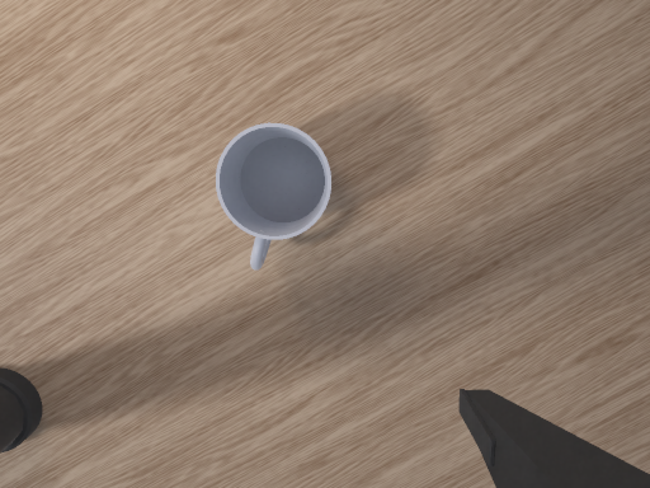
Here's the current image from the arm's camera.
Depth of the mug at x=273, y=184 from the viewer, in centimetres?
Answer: 43.0 centimetres
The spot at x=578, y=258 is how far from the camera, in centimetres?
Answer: 45.4 centimetres
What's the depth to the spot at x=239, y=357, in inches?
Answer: 18.3 inches
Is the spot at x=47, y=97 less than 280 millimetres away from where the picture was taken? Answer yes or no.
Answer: no
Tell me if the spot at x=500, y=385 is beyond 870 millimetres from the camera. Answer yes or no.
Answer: no
